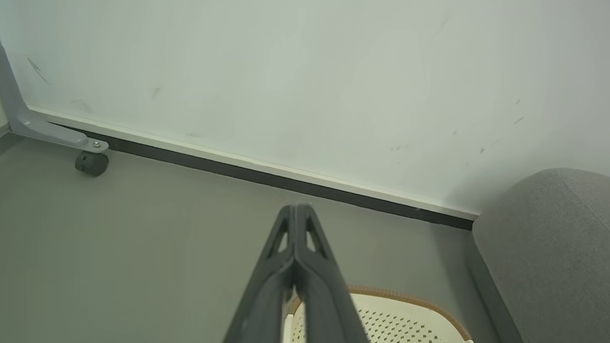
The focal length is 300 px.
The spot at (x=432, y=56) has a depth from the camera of 59.6 cm.
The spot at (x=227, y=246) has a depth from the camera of 60.7 cm.
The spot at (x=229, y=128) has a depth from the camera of 69.1 cm.
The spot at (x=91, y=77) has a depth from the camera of 62.2 cm.
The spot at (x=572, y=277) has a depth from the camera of 45.8 cm.
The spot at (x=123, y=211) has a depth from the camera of 59.8 cm.
